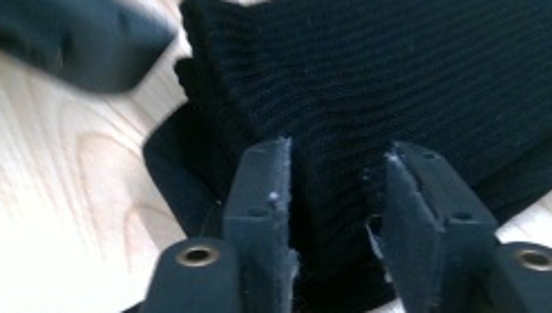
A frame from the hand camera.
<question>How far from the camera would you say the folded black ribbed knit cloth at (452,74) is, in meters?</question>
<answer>0.130 meters from the camera.</answer>
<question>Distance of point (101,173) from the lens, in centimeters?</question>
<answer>That's 14.2 centimeters.</answer>
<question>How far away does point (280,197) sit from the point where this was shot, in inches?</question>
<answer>It's 3.0 inches away.</answer>
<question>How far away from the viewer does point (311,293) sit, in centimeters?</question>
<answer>It's 10.5 centimeters away.</answer>
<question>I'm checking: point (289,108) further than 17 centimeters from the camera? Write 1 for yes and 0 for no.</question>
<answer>0</answer>
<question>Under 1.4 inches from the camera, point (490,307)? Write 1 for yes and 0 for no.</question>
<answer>0</answer>
